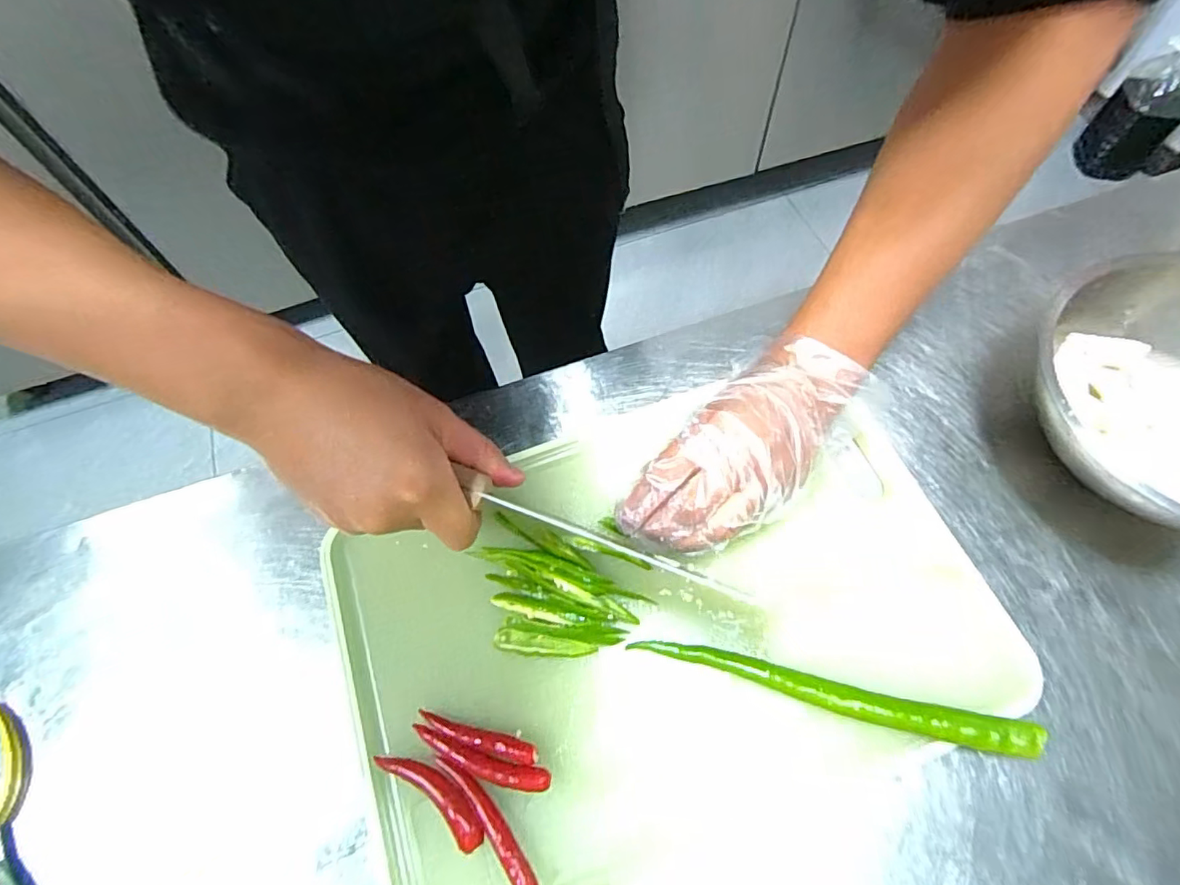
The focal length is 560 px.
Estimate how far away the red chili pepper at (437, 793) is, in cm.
29.0
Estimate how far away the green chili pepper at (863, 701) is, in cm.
30.3
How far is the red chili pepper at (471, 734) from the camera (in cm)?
30.2
